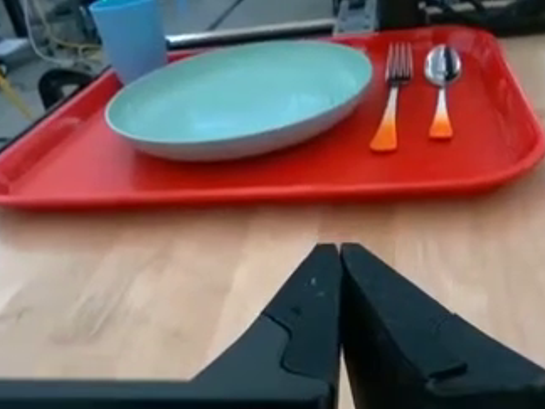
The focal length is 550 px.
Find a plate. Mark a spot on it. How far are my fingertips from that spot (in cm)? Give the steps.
Where the fingertips would meet: at (332, 275), depth ~ 11.0 cm
Plate: at (238, 101), depth ~ 55.2 cm
Forward = object depth - fingertip depth = 55.2 - 11.0 = 44.2 cm
Right of the fingertips ~ -5.5 cm
Down from the fingertips ~ -9.8 cm
Total distance = sqrt(forward**2 + right**2 + down**2) = sqrt(44.2**2 + (-5.5)**2 + (-9.8)**2) = 45.6 cm
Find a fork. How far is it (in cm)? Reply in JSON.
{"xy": [399, 59], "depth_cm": 56.5}
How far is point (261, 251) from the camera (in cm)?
34.2
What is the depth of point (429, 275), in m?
0.299
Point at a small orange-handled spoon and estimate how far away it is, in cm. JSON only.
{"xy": [443, 58], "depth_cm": 54.4}
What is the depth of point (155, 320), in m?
0.301
